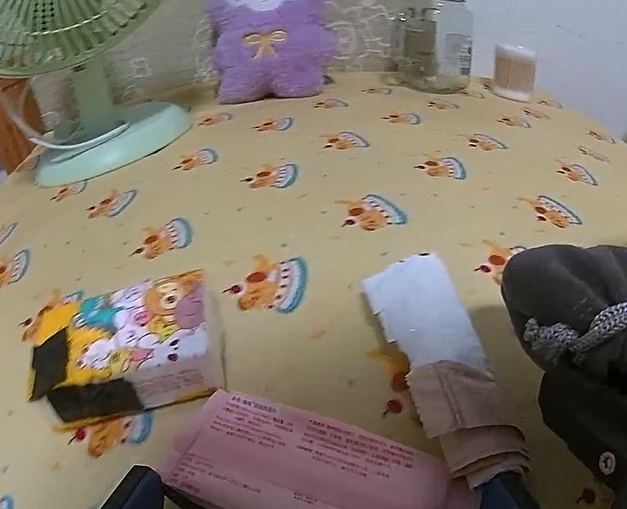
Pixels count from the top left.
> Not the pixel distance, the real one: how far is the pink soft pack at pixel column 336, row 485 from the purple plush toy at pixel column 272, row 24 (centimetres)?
about 45.5 cm
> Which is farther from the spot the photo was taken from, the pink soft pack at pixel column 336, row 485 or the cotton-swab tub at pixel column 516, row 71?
the cotton-swab tub
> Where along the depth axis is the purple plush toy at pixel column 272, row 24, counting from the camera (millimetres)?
about 416 mm
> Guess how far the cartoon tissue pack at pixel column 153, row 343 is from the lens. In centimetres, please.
about 13.2 cm
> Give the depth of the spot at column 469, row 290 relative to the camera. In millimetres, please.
about 180 mm
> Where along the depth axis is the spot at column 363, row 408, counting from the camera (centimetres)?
about 13.4 cm
